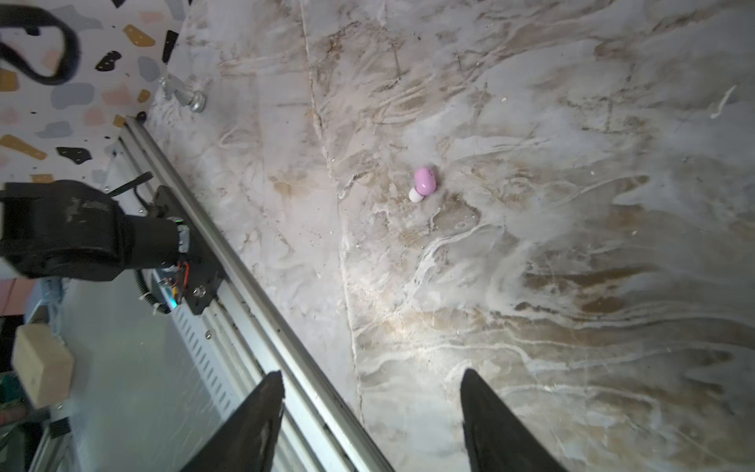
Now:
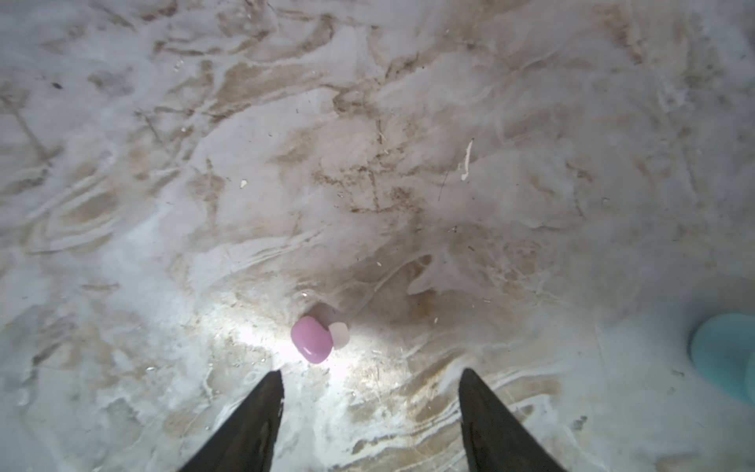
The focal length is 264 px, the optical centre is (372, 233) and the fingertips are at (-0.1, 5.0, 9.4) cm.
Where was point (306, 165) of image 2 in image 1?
[555, 92]
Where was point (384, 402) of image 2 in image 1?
[557, 282]
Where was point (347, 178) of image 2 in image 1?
[586, 104]
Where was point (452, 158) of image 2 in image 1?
[704, 98]
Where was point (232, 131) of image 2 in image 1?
[509, 66]
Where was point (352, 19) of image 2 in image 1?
out of view
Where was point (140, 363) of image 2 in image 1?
[401, 195]
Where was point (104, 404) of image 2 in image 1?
[375, 211]
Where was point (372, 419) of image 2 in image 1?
[541, 290]
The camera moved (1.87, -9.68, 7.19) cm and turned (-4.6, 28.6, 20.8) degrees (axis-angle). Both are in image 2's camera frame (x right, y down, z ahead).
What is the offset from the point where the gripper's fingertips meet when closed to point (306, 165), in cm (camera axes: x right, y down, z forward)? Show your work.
In image 1: (555, 92)
Lens distortion: small, but non-square pixels can throw off triangulation
Estimated depth: about 13.0 cm
Right of the camera: about -3.2 cm
Down from the camera: about -3.1 cm
From the fingertips = (right, down, depth) - fingertips = (-3.2, -3.1, 13.0) - (-0.1, 5.0, 9.4) = (-3.1, -8.1, 3.6) cm
Between the fingers? no
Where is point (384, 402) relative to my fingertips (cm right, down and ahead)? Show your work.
In image 1: (557, 282)
Lens distortion: small
Without the rotation = (557, 282) rotated by (4.6, -28.6, -20.8) degrees = (404, 219)
Parallax in y = 219 - 402 = -183 px
Pixels from centre = 219 - 233 = -14 px
Depth = (focal length * move down - pixels from centre * move ahead) / parallax = (264 * (-9.68) - (-14) * 7.19) / (-183) = (-2555.52 - (-100.66)) / (-183) = -2454.86 / (-183) = 13.4 cm
Right of the camera: about 0.6 cm
Down from the camera: about 8.1 cm
From the fingertips = (right, down, depth) - fingertips = (0.6, 8.1, 13.4) - (-0.1, 5.0, 9.4) = (0.7, 3.1, 4.0) cm
Between the fingers? no
